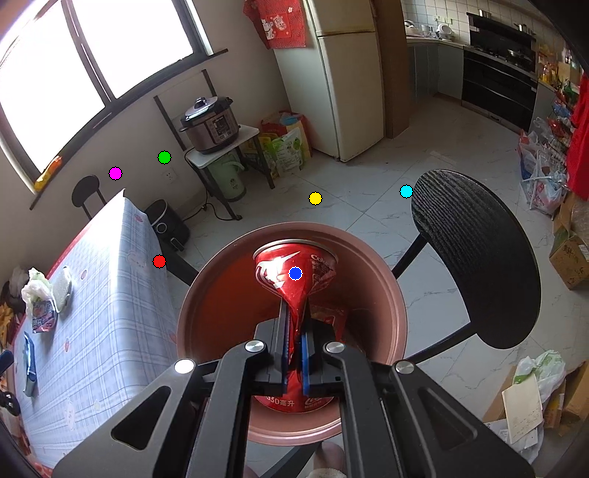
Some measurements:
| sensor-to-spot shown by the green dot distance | 1.19 m |
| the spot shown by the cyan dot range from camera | 1.18 m |
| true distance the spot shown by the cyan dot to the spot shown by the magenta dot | 1.75 m |
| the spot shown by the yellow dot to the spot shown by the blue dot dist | 1.24 m |
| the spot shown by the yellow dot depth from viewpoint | 1.30 m |
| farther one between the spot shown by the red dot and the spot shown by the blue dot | the spot shown by the red dot |
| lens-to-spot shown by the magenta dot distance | 1.01 m |
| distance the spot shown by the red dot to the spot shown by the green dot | 1.07 m |
